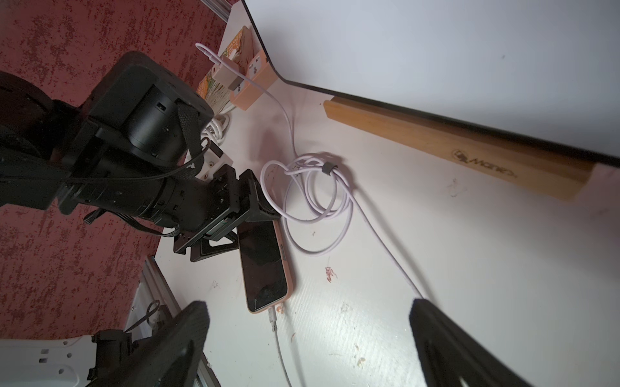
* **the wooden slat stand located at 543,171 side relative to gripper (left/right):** right
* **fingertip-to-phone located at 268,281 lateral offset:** 5.3 centimeters to the left
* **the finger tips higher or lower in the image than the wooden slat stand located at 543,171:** lower
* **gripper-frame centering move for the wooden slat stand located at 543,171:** 12.9 centimeters to the right / 4.3 centimeters up
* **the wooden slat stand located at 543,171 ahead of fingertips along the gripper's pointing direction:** 4.9 centimeters
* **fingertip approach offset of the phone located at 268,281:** 14.8 centimeters
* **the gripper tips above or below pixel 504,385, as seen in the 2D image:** above
